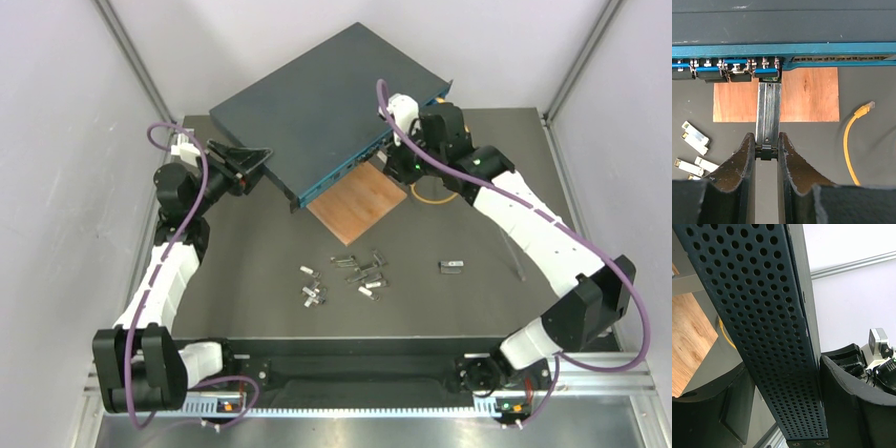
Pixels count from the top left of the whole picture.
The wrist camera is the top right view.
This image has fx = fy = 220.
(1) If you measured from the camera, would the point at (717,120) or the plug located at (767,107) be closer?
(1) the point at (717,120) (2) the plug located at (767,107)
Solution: 2
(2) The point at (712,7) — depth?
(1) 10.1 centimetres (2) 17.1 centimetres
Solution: 1
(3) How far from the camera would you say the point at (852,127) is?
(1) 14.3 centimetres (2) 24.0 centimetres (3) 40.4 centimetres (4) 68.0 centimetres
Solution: 3
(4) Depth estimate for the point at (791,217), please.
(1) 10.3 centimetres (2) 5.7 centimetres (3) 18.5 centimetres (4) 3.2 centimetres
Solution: 2
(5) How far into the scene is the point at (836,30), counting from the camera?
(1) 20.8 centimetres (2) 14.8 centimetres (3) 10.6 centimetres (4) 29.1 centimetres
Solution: 3
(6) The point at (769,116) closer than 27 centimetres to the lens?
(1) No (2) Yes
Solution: 2
